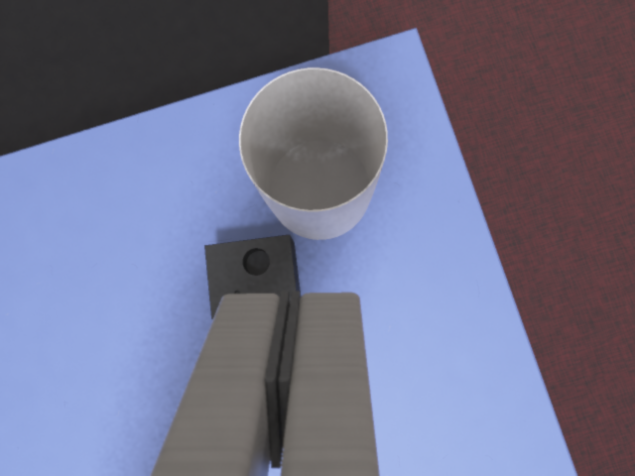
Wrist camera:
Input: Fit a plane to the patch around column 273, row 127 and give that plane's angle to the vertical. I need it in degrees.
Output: about 1°
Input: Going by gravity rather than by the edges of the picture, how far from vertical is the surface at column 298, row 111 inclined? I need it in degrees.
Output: about 1°
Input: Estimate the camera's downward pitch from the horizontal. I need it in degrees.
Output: about 82°
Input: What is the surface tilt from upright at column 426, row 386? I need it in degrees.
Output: about 90°
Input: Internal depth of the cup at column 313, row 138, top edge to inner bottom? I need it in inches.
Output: about 5.6 in
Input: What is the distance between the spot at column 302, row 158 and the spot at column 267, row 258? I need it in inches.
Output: about 4.0 in
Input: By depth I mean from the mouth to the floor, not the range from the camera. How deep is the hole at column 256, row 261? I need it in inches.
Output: about 0.8 in
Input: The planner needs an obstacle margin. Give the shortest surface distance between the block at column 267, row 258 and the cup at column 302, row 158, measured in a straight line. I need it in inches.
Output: about 0.2 in
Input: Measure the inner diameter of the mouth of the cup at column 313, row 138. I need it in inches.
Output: about 3.6 in
